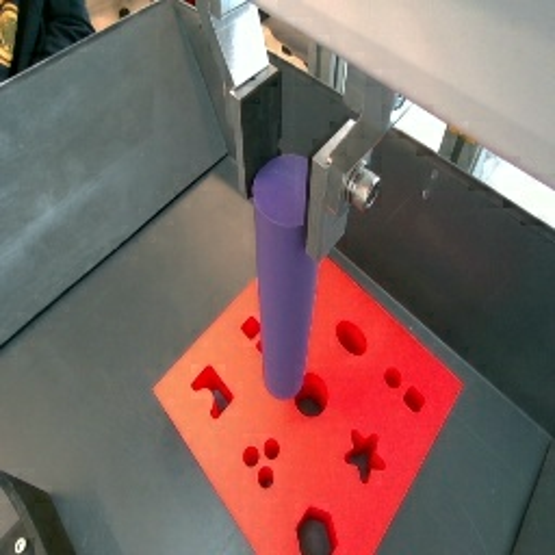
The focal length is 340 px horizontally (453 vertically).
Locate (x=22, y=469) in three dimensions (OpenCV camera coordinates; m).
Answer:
(-0.269, 0.156, 0.363)

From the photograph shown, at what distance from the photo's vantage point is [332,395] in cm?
34.2

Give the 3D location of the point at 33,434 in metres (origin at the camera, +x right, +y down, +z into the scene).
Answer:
(-0.269, 0.134, 0.379)

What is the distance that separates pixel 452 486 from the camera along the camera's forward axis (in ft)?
1.135

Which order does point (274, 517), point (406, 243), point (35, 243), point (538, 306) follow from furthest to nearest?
point (35, 243)
point (406, 243)
point (538, 306)
point (274, 517)

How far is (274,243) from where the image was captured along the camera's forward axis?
14.9 centimetres

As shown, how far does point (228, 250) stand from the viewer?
1.605 ft

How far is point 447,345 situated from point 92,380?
1.430 ft

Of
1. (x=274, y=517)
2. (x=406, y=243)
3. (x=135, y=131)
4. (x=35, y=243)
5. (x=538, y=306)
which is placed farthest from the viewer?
(x=135, y=131)

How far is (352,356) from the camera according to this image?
36.0 centimetres

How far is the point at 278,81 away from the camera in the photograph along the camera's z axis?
0.465ft

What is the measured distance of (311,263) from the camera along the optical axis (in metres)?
0.160

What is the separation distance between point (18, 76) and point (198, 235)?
0.278 meters

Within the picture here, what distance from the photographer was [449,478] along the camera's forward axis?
34.9 centimetres

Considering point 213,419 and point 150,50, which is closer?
point 213,419

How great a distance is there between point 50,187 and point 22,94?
3.76 inches

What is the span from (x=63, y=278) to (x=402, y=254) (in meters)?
0.448

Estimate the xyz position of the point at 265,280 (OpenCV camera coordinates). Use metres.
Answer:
(-0.003, 0.001, 0.171)

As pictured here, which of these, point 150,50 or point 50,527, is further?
point 150,50

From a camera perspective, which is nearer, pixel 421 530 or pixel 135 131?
pixel 421 530

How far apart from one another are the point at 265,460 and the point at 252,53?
0.874 ft

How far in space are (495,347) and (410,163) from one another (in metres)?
0.181

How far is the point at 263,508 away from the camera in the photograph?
11.67 inches
